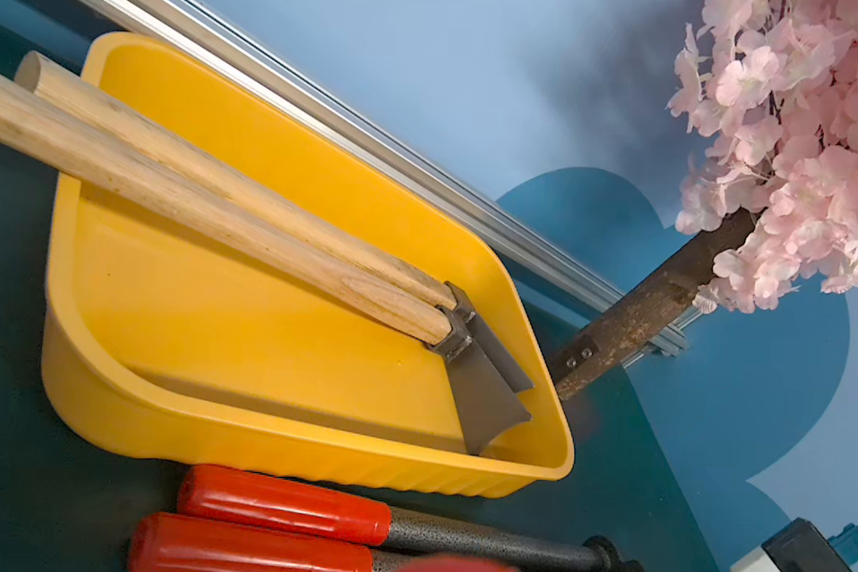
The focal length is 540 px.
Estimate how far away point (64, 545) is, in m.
0.22
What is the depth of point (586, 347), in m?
0.57
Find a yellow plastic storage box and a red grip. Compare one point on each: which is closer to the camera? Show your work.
Yellow plastic storage box: at (201, 361), depth: about 30.3 cm
Red grip: at (234, 495), depth: about 25.6 cm
Compare the depths: 25.6 < 30.3
Closer to the camera: red grip
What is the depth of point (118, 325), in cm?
27.9
